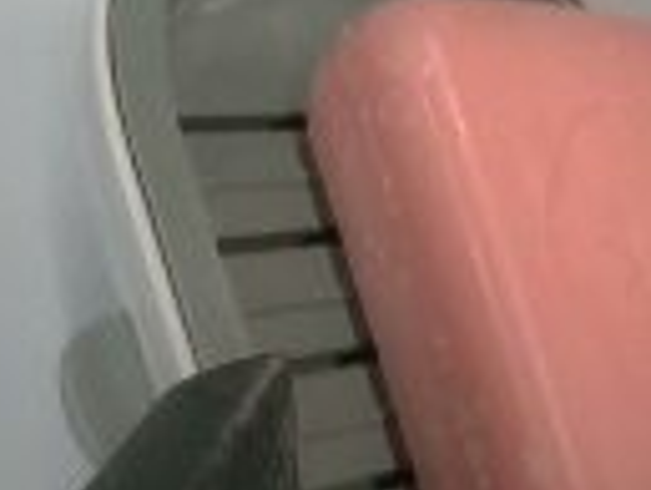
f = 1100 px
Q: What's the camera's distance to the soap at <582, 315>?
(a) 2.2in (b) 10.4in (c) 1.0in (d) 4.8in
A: d
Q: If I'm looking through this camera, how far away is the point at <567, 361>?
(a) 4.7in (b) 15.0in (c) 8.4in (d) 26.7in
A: a
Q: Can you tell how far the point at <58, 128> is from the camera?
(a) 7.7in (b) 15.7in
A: a
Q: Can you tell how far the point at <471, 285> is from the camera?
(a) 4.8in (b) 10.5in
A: a
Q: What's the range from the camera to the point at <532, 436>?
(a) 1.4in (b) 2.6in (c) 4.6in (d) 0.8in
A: c
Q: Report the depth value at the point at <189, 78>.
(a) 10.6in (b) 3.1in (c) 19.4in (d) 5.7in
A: d
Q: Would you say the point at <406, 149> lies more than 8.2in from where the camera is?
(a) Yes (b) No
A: b
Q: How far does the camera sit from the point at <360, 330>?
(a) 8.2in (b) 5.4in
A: b
